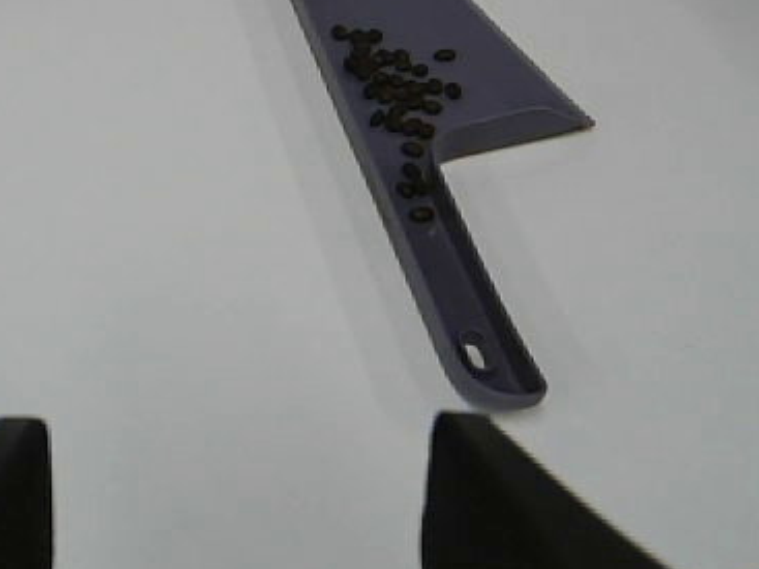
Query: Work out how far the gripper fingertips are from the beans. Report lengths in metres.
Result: roughly 0.42 m
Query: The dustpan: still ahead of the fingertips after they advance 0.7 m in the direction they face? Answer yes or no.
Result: no
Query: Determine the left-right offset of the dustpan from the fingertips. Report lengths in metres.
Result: right by 0.13 m
